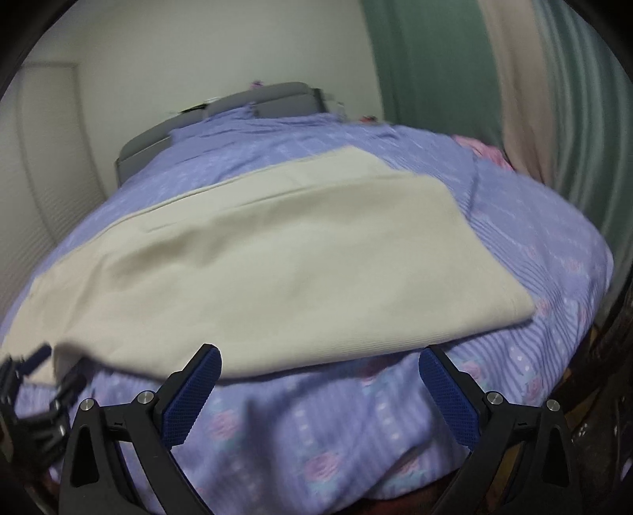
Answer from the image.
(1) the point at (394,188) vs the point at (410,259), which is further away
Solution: the point at (394,188)
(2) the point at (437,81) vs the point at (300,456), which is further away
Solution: the point at (437,81)
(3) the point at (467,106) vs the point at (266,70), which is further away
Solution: the point at (266,70)
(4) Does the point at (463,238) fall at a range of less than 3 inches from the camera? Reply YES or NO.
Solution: NO
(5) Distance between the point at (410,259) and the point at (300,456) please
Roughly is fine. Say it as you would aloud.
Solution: six inches
